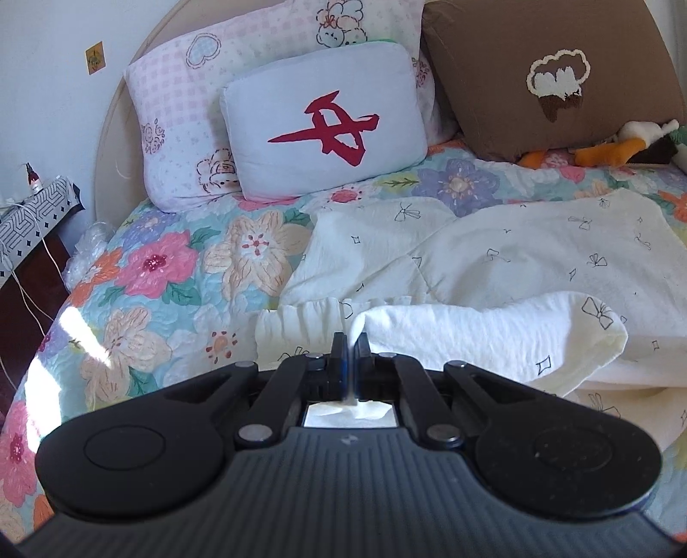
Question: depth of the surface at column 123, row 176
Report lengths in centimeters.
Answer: 71.8

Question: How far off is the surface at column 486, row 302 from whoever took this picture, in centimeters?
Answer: 27.8

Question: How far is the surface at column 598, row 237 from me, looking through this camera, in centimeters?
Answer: 32.5

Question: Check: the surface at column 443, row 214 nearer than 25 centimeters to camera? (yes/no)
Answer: No

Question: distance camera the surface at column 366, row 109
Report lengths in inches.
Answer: 18.6

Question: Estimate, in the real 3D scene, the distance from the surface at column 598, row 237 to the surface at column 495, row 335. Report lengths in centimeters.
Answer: 31.2

